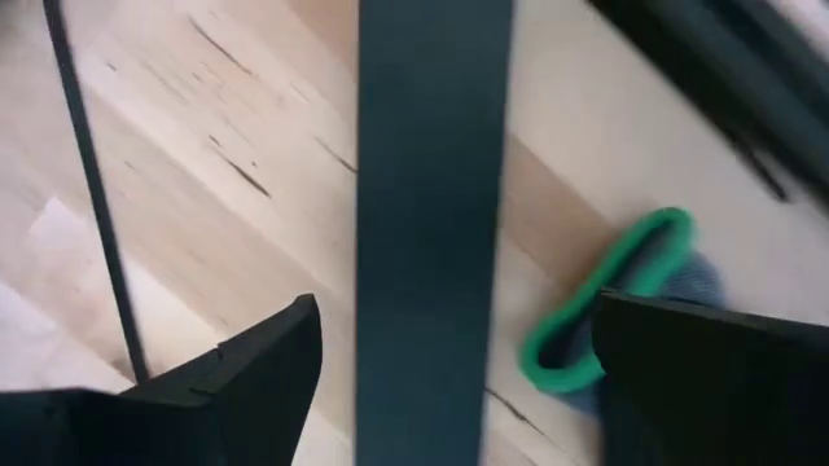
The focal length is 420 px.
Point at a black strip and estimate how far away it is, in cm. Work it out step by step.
Position in the image: (433, 40)
Opposite edges: (357, 231), (495, 233)
Span in pixels = sqrt((495 - 357)**2 + (233 - 231)**2) = 138 px
True span ~ 5.0 cm
Depth = focal length * true span / span in pixels = 420 * 5.0 / 138 = 15.2 cm
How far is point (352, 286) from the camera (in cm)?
15.8
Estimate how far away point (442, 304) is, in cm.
15.6
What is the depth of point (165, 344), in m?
0.168
